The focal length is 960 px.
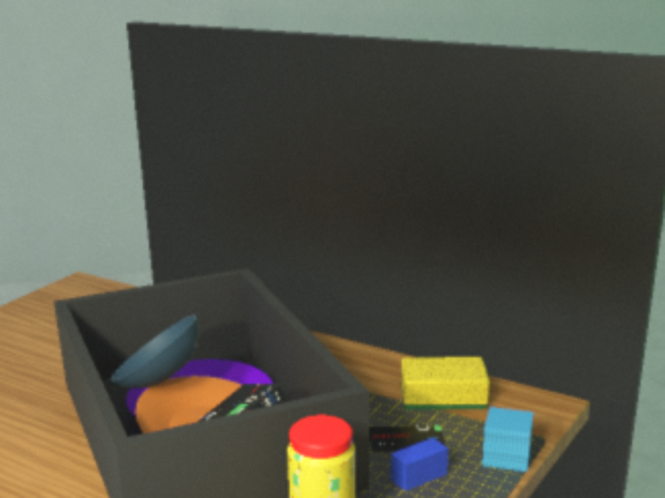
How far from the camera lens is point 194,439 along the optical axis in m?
0.906

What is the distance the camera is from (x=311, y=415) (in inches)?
37.46

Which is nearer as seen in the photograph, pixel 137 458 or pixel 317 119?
pixel 137 458

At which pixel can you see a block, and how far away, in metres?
[419, 464], 1.009 metres

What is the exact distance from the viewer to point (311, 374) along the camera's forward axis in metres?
1.085

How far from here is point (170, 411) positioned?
1.065 meters

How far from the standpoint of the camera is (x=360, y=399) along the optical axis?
3.181 ft

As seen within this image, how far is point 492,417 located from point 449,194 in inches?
17.94

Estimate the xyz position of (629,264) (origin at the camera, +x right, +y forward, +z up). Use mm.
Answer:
(400, 1314, -22)

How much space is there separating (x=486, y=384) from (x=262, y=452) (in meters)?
0.337

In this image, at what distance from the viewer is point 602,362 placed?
1377 millimetres

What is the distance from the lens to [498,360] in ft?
4.814

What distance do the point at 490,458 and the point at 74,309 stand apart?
546mm

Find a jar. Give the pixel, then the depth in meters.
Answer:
(321, 482), 0.879 meters

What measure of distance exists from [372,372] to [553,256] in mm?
316

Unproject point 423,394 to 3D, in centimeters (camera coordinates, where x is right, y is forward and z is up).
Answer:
(11.1, 116.3, -17.7)

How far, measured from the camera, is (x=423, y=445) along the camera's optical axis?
1.033 meters
